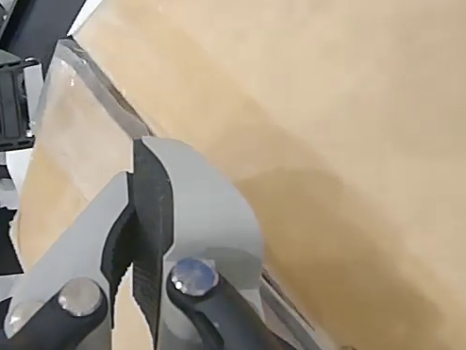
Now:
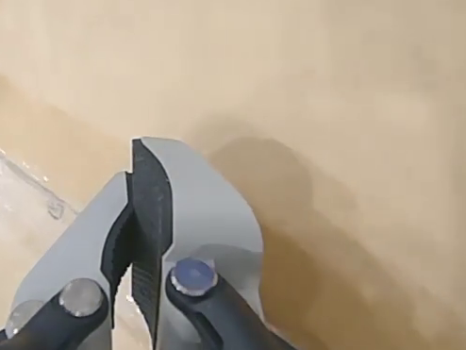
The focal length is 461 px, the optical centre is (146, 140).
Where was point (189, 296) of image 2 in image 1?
on the gripper
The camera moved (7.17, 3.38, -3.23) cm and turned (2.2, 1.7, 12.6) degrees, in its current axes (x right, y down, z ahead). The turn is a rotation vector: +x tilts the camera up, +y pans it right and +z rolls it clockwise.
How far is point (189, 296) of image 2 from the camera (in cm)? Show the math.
Match in image 1: it moves with the camera, so can't triangulate
Depth ≈ 7.6 cm
